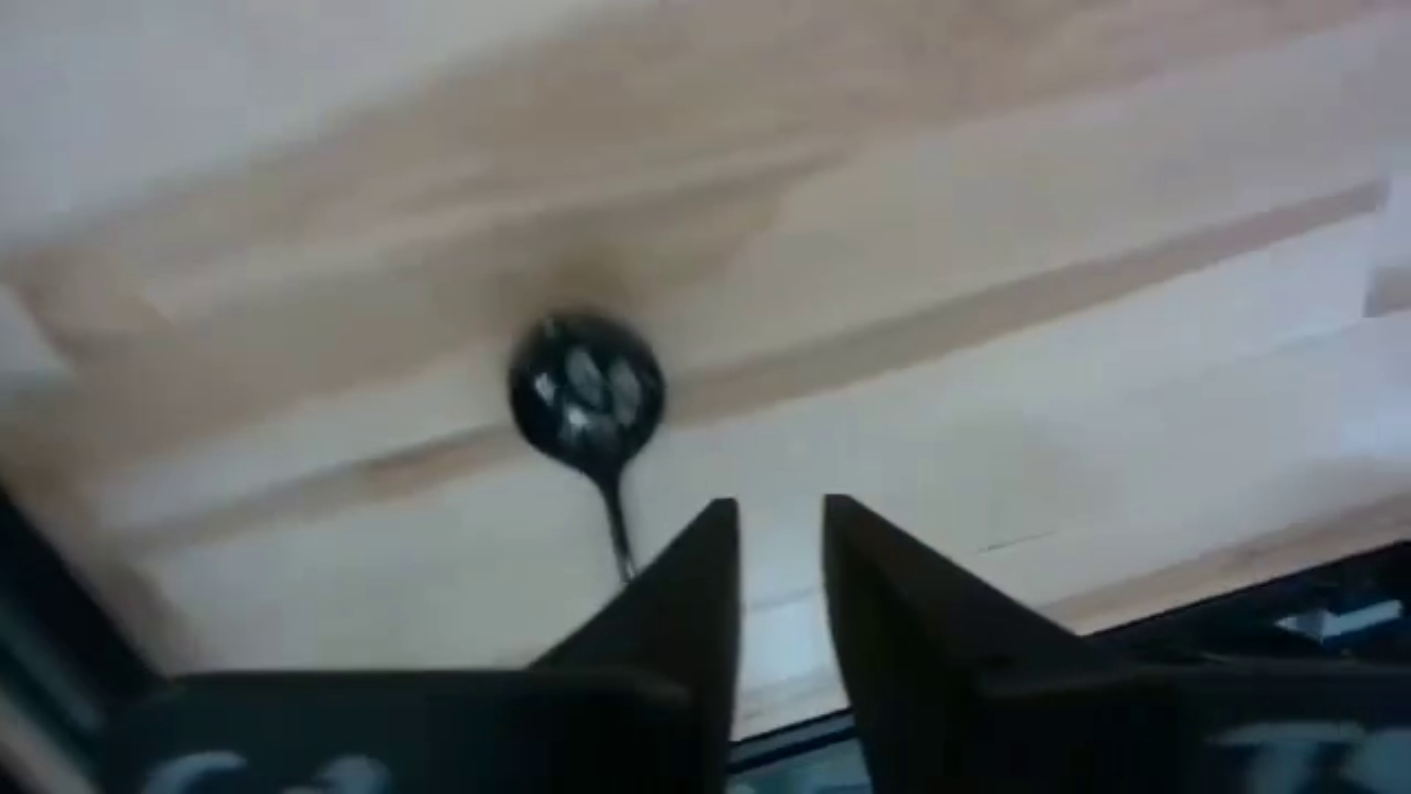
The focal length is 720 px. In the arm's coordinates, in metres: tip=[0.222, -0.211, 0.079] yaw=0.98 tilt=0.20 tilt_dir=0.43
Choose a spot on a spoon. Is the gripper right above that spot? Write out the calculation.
Spoon: at (585, 371)
Spot straight below the gripper: (693, 330)
Offset right in the image ≈ -0.029 m
Offset up in the image ≈ -0.006 m
Image right, in the arm's axes = (cos(yaw), sin(yaw)) = (cos(0.98), sin(0.98)) = (0.557, 0.830)
Image up, in the arm's axes = (-sin(yaw), cos(yaw)) = (-0.830, 0.557)
Move = offset right × image right + offset up × image up = -0.029 × (0.557, 0.830) + (-0.006) × (-0.830, 0.557) = (-0.011, -0.027) m
New position = tip + move = (0.222, -0.211) + (-0.011, -0.027) = (0.211, -0.238) m
Distance to move = √((-0.011)² + (-0.027)²) = 0.029 m
Lined up (within 0.02 m)? 0.029 ≥ 0.02, so no
